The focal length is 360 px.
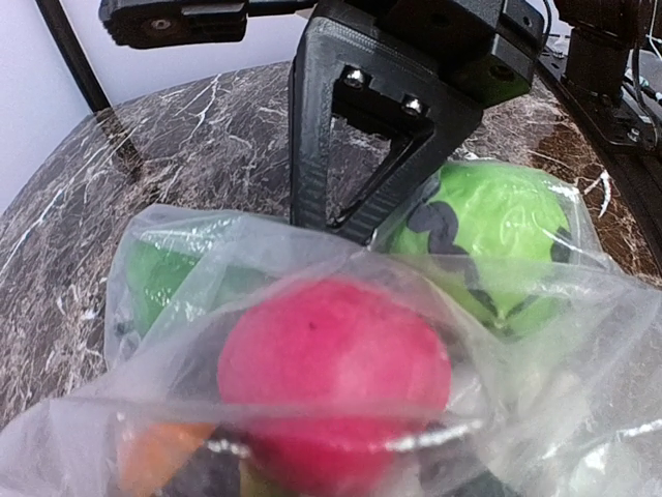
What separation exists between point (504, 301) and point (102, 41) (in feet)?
2.371

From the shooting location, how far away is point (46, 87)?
1.485 feet

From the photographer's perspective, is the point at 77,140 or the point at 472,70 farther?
the point at 77,140

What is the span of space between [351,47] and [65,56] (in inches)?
27.14

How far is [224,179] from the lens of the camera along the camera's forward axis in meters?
0.277

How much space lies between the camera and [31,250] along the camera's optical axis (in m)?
0.285

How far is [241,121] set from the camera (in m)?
0.339

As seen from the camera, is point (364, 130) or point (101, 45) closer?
point (364, 130)

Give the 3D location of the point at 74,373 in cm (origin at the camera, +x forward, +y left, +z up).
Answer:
(18.3, 16.1, -8.0)

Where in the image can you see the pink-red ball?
(331, 373)

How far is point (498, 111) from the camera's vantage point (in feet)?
0.896

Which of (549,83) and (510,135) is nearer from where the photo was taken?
(510,135)

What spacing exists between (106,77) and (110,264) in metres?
0.533

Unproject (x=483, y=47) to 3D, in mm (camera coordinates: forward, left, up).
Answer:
(84, -47, 58)

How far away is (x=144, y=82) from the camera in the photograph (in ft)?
1.828

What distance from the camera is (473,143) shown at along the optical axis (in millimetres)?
248

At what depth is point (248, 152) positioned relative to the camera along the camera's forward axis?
295mm

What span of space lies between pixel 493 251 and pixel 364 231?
0.139 ft
